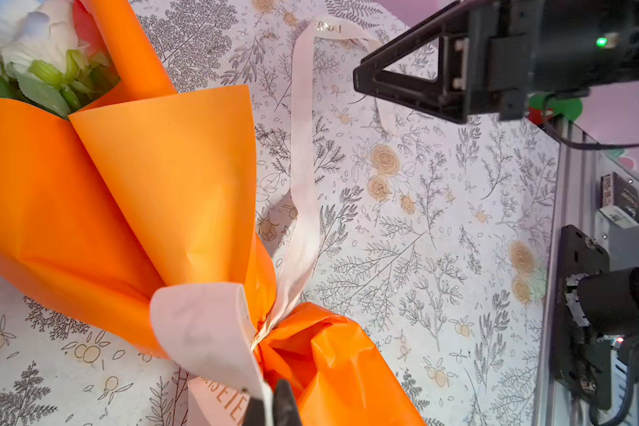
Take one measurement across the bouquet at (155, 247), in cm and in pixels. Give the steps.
True size ≈ 13.9 cm
Edge pixels: (93, 324), (253, 128)
Size in the image = sqrt((253 - 93)^2 + (324 - 128)^2) = 253 px
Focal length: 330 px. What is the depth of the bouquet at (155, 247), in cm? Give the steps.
Depth = focal length * true size / size in the image = 330 * 13.9 / 253 = 18.1 cm
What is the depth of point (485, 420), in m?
0.307
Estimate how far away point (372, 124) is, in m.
0.400
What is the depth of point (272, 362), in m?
0.218
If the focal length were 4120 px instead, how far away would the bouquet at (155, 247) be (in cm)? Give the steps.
Depth = focal length * true size / size in the image = 4120 * 13.9 / 253 = 226.4 cm
